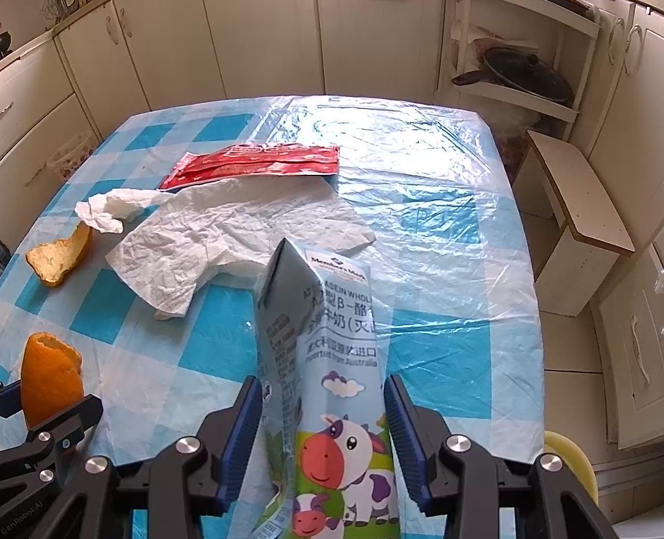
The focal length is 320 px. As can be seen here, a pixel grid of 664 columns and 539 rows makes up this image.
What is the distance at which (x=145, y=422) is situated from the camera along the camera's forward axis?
0.131 meters

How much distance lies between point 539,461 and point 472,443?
2.1 centimetres

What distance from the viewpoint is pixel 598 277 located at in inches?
19.63

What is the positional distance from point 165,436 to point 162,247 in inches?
4.65

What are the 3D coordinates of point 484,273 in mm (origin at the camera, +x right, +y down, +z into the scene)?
(91, 0, 177)

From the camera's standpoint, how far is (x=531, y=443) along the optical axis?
113 mm

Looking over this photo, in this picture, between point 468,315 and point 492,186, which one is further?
point 492,186

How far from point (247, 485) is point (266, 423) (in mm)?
32

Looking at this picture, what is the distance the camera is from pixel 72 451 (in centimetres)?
11.5

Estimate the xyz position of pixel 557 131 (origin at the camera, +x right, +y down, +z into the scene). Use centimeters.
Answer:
(62.6, -40.8, 67.0)

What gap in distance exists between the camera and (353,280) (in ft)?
0.386

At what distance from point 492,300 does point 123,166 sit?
1.209ft

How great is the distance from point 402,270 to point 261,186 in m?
0.118

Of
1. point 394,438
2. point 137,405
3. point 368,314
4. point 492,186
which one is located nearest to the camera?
point 394,438

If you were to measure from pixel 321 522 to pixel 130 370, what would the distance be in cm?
14.1

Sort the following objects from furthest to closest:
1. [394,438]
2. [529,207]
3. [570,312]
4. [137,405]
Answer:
[529,207], [570,312], [137,405], [394,438]

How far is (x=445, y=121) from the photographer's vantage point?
292mm

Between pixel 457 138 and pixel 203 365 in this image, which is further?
pixel 457 138

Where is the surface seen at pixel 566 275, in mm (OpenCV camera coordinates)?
(477, -2, 523)

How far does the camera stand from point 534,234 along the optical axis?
29.45 inches

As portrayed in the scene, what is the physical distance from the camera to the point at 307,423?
0.280 ft

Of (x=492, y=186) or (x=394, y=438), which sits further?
(x=492, y=186)

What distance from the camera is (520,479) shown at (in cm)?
6.0
